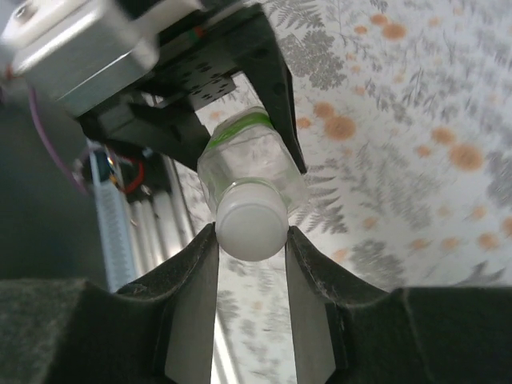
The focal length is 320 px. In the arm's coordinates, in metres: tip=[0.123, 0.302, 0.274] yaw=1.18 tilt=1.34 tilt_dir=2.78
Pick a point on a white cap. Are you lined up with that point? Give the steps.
White cap: pixel (250, 223)
Spot straight below the gripper: (253, 231)
Error right in the picture: about 0.001 m
Error up in the picture: about -0.002 m
Picture right, in the arm's axes = (cos(yaw), sin(yaw)) = (cos(1.18), sin(1.18)) = (0.381, 0.925)
Picture up, in the arm's axes = (-sin(yaw), cos(yaw)) = (-0.925, 0.381)
Move = error right * picture right + error up * picture up = 0.001 * (0.381, 0.925) + (-0.002) * (-0.925, 0.381) = (0.002, 0.000) m
Target = tip + move = (0.123, 0.302) + (0.002, 0.000) = (0.125, 0.302) m
Distance to move = sqrt(0.002^2 + 0.000^2) = 0.002 m
Lined up (within 0.02 m)? 0.002 < 0.02, so yes
